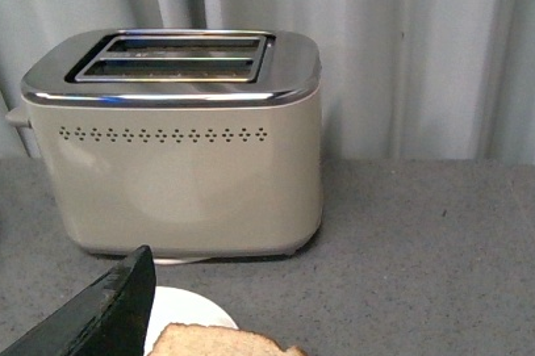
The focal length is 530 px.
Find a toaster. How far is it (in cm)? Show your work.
Pixel: (179, 135)
Edges: (38, 144), (320, 144)
Span in the image = 320 - 38 = 282 px
True span: about 23.7 cm
Distance from the camera = focal length * true span / span in the image = 530 * 23.7 / 282 = 44.5 cm
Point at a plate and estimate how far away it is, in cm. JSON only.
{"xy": [174, 306], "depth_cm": 44.0}
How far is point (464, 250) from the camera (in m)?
0.518
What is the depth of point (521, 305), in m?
0.455
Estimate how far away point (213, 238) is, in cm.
47.7
